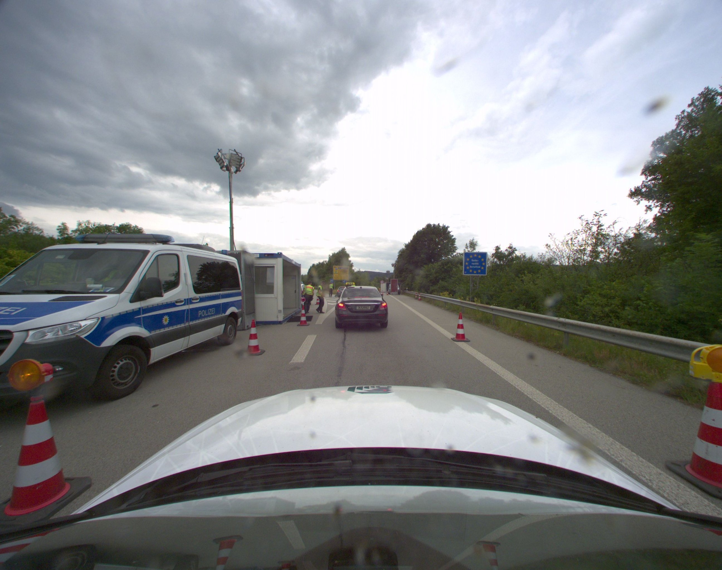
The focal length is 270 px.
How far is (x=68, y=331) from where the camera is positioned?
3.24 metres

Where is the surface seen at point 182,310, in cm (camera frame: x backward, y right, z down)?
(-498, -339, 49)

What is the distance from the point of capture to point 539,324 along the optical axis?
7.16 m

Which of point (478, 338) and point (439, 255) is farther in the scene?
point (439, 255)

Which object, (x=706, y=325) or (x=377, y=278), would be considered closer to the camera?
(x=706, y=325)

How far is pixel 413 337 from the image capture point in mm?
7757

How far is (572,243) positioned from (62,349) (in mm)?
15591

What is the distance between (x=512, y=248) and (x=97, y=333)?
19509 mm

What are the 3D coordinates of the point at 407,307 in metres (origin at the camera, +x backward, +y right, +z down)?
(-18.73, 2.85, 1.62)

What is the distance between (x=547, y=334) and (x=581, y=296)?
10.6 ft

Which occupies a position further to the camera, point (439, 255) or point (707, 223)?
point (439, 255)

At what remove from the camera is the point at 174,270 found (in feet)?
17.2

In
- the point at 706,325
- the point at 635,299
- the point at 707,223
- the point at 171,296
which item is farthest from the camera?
the point at 707,223

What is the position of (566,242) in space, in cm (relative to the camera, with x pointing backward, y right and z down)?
(-1214, 900, -180)

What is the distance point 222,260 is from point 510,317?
8655mm

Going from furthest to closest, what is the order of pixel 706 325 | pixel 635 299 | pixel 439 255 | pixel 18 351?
pixel 439 255 → pixel 635 299 → pixel 706 325 → pixel 18 351

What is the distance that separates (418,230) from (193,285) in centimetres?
4585

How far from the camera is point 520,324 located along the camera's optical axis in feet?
27.8

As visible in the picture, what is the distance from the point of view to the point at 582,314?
9.01 m

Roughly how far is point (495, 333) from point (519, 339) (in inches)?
45.6

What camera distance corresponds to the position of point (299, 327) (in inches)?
385

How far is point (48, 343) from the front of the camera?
3.07 metres

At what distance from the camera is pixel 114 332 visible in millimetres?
3532
